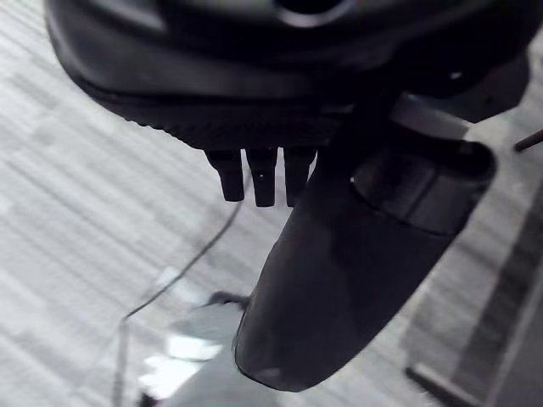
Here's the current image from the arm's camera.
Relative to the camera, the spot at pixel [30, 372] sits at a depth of 54.7 centimeters.
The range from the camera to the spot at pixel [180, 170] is 65.0 centimeters.
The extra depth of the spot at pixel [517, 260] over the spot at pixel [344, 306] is 58.6 centimeters.
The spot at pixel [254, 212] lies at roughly 63.9 centimeters from the camera.
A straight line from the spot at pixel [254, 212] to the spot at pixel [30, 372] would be 60.4 centimeters long.
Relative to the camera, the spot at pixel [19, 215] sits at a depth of 60.7 centimeters.
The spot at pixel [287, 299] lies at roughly 7.6 centimeters from the camera.
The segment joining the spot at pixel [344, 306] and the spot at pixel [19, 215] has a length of 84.7 centimeters.
